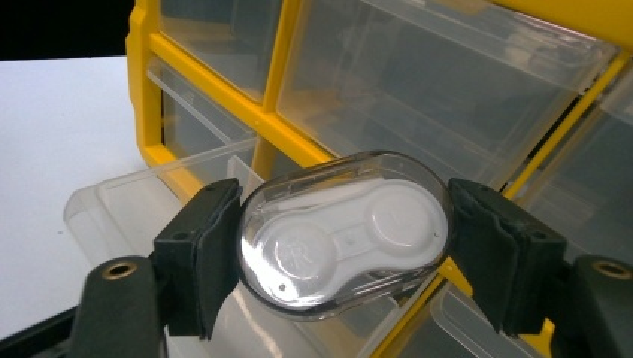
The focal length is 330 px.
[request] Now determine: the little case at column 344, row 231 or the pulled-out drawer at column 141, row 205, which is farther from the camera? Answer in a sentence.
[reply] Depth comparison of the little case at column 344, row 231 and the pulled-out drawer at column 141, row 205: the farther is the pulled-out drawer.
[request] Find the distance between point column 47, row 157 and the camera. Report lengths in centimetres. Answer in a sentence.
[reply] Measured from the camera, point column 47, row 157 is 27.4 cm away.
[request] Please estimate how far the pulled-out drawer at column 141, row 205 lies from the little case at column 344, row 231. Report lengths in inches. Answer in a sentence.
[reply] A straight line from the pulled-out drawer at column 141, row 205 to the little case at column 344, row 231 would be 9.4 in long.
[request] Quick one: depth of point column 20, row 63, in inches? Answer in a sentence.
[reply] The camera sees point column 20, row 63 at a depth of 14.7 in.
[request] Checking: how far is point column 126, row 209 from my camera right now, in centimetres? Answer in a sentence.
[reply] Relative to the camera, point column 126, row 209 sits at a depth of 25.4 cm.
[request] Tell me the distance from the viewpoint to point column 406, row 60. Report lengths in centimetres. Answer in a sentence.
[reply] Point column 406, row 60 sits 12.5 cm from the camera.
